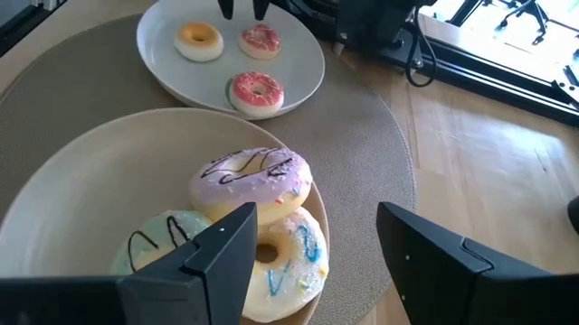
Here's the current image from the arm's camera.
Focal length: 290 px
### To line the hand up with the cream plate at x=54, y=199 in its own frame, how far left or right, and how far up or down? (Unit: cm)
left by 16.7; down by 3.2

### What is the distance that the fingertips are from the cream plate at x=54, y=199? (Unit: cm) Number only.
18.5

